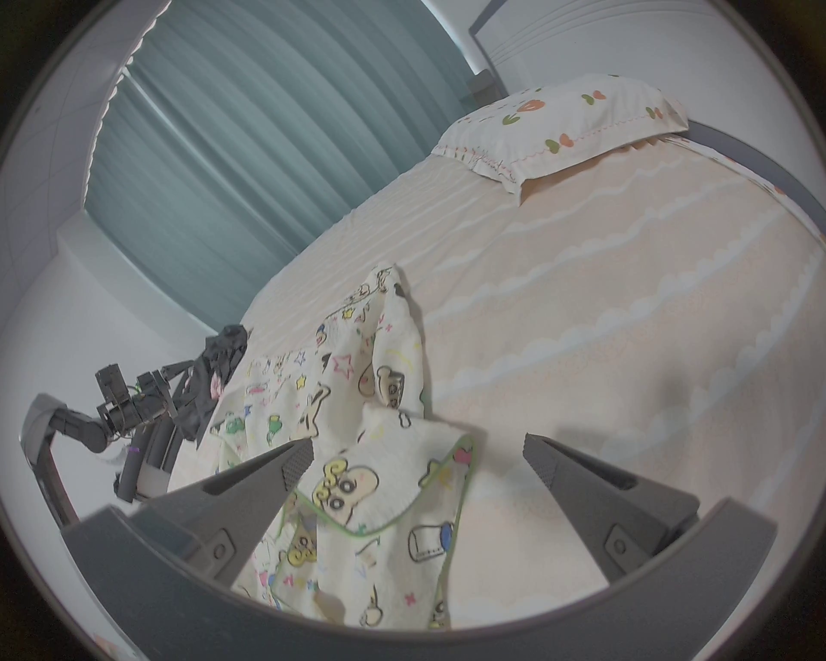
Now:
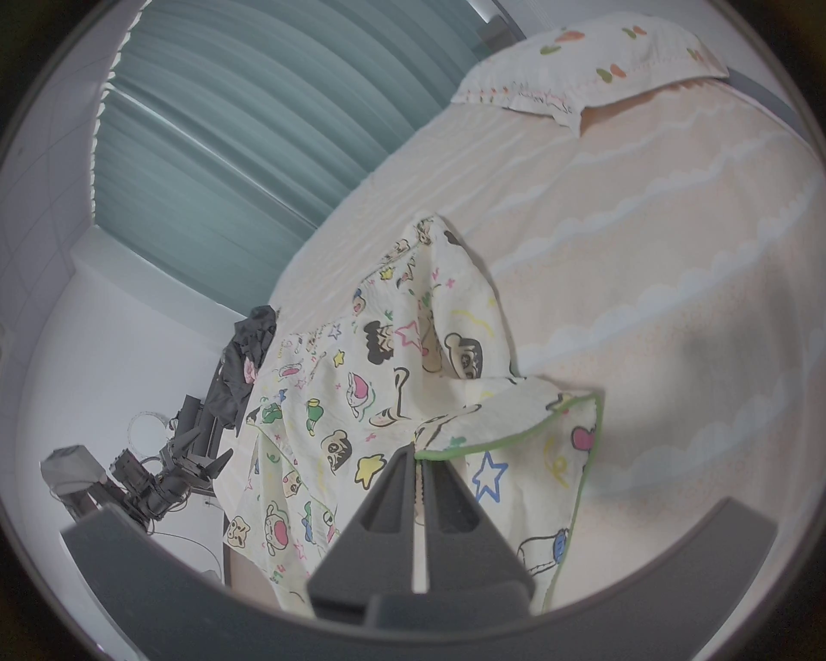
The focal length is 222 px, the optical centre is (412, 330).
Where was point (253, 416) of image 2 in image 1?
[217, 427]
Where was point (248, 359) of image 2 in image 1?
[216, 375]
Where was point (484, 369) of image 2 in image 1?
[403, 397]
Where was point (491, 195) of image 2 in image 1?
[439, 254]
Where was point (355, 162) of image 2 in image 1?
[338, 194]
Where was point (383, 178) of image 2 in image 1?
[362, 218]
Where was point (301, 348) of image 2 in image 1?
[269, 370]
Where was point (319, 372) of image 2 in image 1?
[283, 393]
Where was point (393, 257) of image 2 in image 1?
[355, 299]
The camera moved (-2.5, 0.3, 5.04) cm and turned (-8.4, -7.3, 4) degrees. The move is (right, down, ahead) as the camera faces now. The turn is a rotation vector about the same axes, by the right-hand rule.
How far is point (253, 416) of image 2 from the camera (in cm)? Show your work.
Match in image 1: (217, 427)
Lens distortion: too large to triangulate
Estimated depth ≈ 32.7 cm
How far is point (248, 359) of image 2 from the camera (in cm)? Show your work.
Match in image 1: (216, 375)
Lens distortion: too large to triangulate
Estimated depth ≈ 67.7 cm
